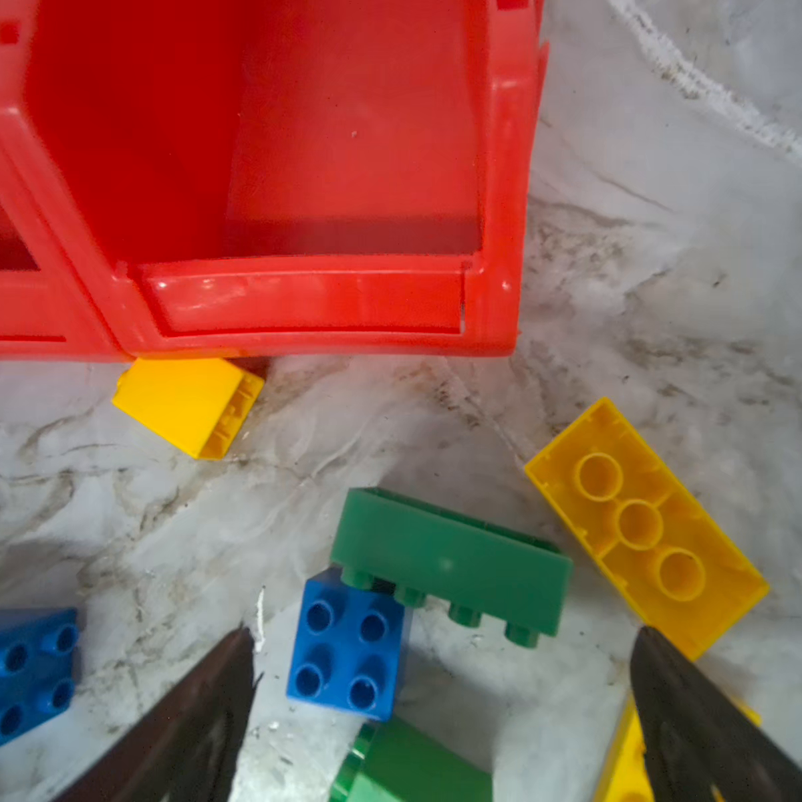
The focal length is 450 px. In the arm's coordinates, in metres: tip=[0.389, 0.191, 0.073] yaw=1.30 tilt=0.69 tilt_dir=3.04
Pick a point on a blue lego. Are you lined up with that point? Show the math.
Blue lego: at (348, 645)
Going straight down, the gripper lands at: (452, 618)
Offset right in the image ≈ -0.032 m
Offset up in the image ≈ -0.010 m
Image right, in the arm's axes = (cos(yaw), sin(yaw)) = (cos(1.30), sin(1.30)) = (0.267, 0.964)
Image up, in the arm's axes = (-sin(yaw), cos(yaw)) = (-0.964, 0.267)
Move = offset right · image right + offset up · image up = -0.032 · (0.267, 0.964) + (-0.010) · (-0.964, 0.267) = (0.001, -0.034) m
Goal = tip + move = (0.389, 0.191) + (0.001, -0.034) = (0.390, 0.157) m
Length of the move = √(0.001² + (-0.034)²) = 0.034 m
Lined up (within 0.02 m)? 0.034 ≥ 0.02, so no
